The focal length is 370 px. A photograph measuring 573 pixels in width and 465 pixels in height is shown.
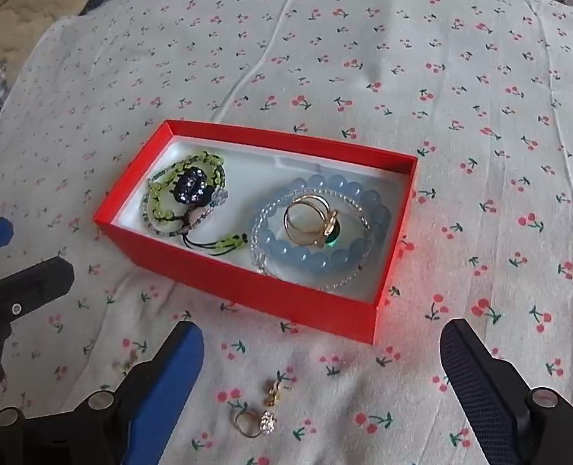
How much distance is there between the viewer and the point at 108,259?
254 millimetres

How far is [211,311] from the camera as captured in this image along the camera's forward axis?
0.22m

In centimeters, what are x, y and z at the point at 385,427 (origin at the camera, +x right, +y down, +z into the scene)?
(4.8, 9.9, 16.2)

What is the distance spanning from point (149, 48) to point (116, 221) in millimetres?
307

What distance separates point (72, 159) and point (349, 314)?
0.32m

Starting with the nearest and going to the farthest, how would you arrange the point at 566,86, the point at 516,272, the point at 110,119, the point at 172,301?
the point at 516,272
the point at 172,301
the point at 566,86
the point at 110,119

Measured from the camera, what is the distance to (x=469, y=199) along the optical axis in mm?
224

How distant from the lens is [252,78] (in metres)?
0.33

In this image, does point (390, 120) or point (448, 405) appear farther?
point (390, 120)

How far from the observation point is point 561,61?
264 mm

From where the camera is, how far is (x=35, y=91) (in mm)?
504

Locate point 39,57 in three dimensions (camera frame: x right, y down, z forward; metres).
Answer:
(-0.501, -0.338, 0.545)

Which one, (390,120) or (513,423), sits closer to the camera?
(513,423)

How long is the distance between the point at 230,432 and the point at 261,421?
1.9 cm

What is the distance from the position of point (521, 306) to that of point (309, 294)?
0.13 m

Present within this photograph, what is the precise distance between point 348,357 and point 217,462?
0.09m

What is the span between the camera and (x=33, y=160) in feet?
1.17

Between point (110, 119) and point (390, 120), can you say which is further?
point (110, 119)

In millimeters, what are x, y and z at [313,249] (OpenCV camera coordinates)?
(14, 9, 188)

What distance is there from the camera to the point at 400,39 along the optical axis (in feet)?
1.02

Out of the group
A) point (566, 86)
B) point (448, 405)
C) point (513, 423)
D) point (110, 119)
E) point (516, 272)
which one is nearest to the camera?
point (513, 423)

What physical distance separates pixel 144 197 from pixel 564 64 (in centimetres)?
40.2

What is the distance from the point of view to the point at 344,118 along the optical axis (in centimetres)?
27.2
